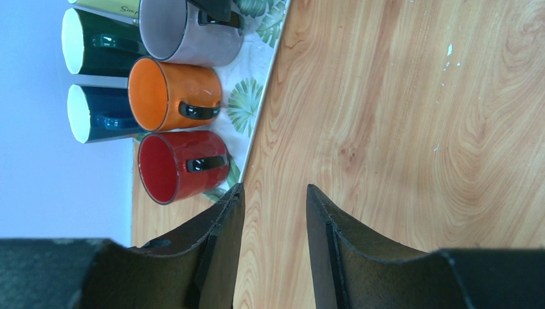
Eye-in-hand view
Question: Find x, y, z, in inches, such that the handle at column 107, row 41 is at the fingertip point plus (x, y, z) along the camera axes x forward, y right, z up.
Answer: [8.0, -8.5, 6.5]

Question: where's the orange mug relative to the fingertips? xyz in inches, axes x forward, y right, z up
Answer: [6.1, -4.4, 3.6]

